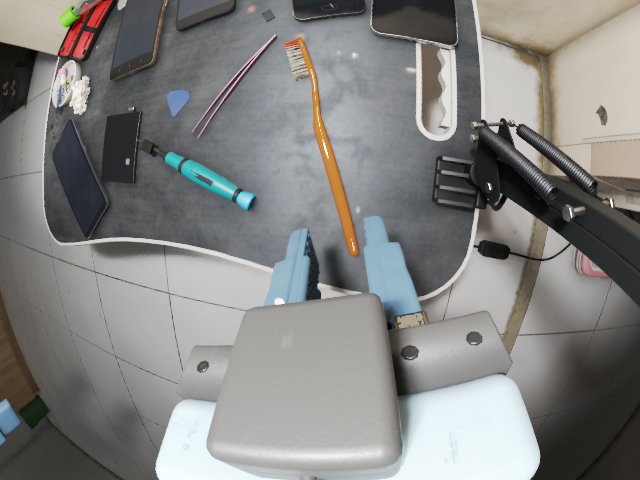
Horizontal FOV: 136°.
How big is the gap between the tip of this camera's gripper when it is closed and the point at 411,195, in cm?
9.0

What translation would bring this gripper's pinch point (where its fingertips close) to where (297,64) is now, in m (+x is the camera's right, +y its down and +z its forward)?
(-0.030, -0.145, 0.030)

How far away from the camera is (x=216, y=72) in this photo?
20.7 centimetres

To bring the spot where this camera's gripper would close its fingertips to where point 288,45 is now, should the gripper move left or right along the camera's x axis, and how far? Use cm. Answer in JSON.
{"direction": "left", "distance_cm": 3.8}

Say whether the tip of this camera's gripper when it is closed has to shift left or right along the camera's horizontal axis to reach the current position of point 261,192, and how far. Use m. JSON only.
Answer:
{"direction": "left", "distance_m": 0.062}

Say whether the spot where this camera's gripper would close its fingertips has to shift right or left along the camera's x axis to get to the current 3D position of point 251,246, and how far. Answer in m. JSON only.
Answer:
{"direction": "left", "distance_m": 0.073}

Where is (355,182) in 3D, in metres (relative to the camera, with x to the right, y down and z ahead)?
(0.029, -0.047, 0.214)

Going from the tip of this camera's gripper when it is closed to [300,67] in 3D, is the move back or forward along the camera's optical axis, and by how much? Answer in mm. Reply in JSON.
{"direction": "forward", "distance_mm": 31}

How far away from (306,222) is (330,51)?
15.1 centimetres

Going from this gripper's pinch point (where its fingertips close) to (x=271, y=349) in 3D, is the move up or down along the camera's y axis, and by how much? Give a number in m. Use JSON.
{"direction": "down", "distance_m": 0.019}

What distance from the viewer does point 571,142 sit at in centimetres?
31.1

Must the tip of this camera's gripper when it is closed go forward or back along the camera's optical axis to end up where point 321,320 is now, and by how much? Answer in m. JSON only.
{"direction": "back", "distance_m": 0.107}

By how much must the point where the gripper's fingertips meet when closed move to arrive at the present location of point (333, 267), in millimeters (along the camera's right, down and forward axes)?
(0, 22, 74)

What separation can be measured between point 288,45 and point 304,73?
33 millimetres

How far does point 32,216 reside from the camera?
0.61 m

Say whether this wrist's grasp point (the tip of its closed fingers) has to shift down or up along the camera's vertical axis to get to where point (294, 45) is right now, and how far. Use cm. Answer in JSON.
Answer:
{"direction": "up", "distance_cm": 16.6}

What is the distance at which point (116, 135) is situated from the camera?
22.9 cm

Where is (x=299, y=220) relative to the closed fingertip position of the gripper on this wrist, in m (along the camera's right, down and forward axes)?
(-0.029, -0.018, 0.069)

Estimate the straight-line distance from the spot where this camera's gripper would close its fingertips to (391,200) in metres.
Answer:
0.08
